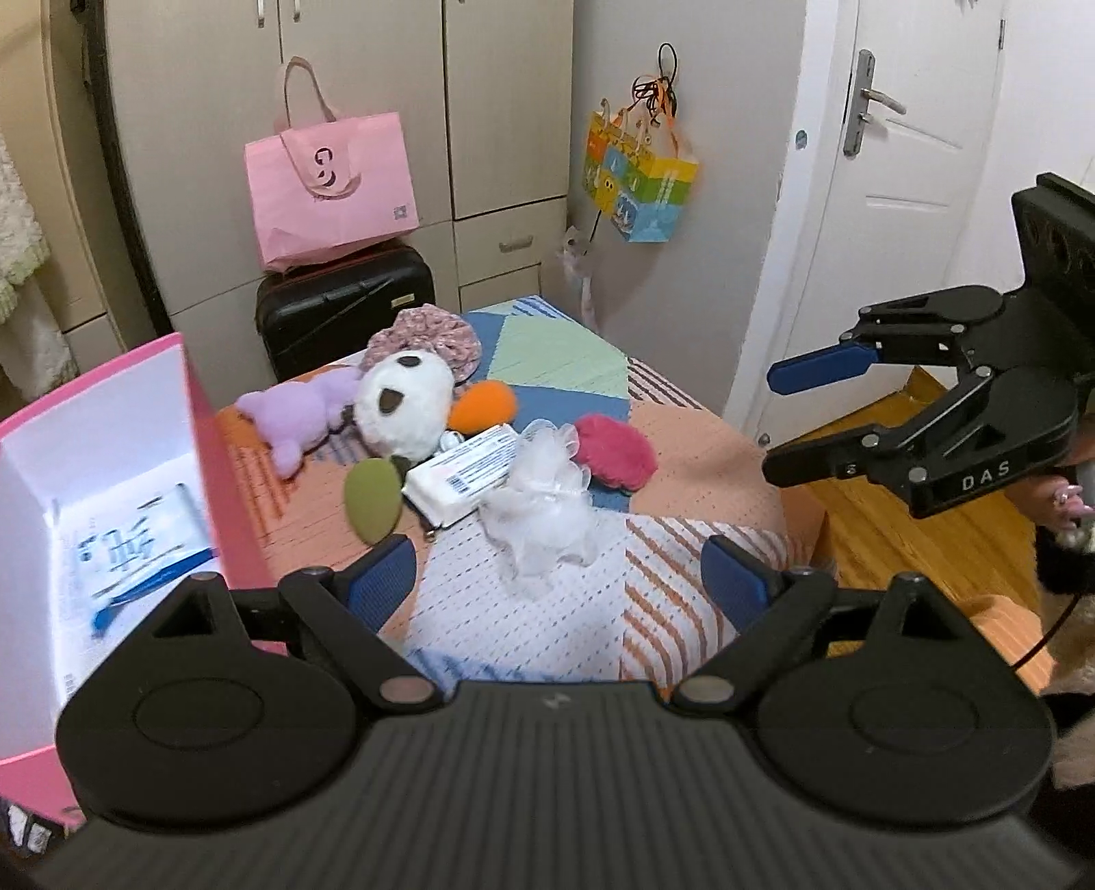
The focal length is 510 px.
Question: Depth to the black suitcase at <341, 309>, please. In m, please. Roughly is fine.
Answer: approx. 0.86 meters

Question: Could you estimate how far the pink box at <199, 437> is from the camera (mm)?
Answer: approx. 232 millimeters

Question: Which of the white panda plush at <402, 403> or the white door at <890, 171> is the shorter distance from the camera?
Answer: the white panda plush

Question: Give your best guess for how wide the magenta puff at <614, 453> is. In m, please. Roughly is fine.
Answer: approx. 0.04 meters

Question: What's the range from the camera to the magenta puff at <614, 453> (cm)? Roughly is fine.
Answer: approx. 32 centimeters

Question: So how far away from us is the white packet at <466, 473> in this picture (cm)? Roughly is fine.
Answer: approx. 32 centimeters

